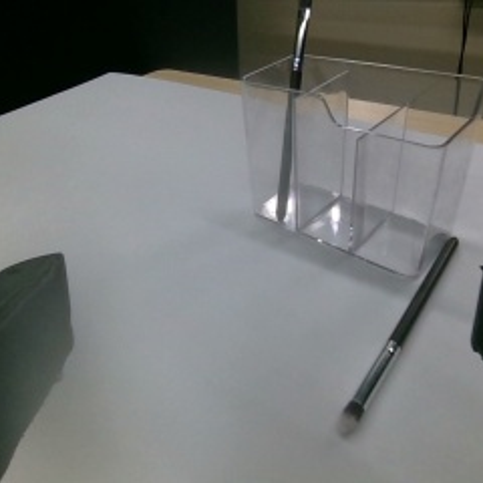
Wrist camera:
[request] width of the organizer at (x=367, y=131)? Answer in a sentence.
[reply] Edge to edge, the organizer at (x=367, y=131) spans 130 mm.
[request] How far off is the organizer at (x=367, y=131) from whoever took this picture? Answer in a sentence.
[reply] Seen from the camera, the organizer at (x=367, y=131) lies at a depth of 222 mm.
